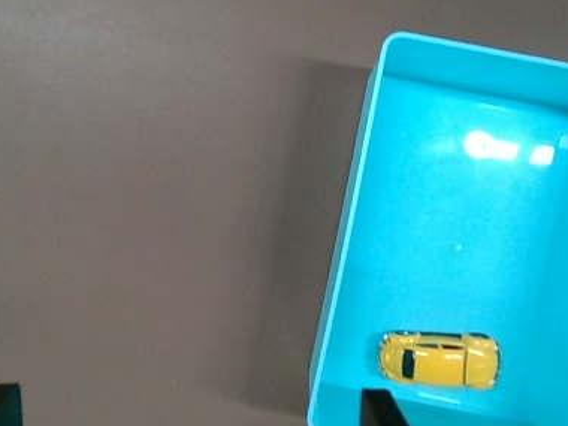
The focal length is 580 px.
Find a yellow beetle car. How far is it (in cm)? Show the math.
Position in the image: (417, 359)
Endpoints: (378, 357), (498, 362)
Span in pixels = sqrt((498 - 378)**2 + (362 - 357)**2) = 120 px
True span ~ 10.4 cm
Depth = focal length * true span / span in pixels = 580 * 10.4 / 120 = 50.3 cm
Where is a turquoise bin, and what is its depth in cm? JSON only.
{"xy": [514, 189], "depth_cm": 53.5}
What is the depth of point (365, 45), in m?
0.540
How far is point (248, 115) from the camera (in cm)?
54.6
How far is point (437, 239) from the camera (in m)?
0.538
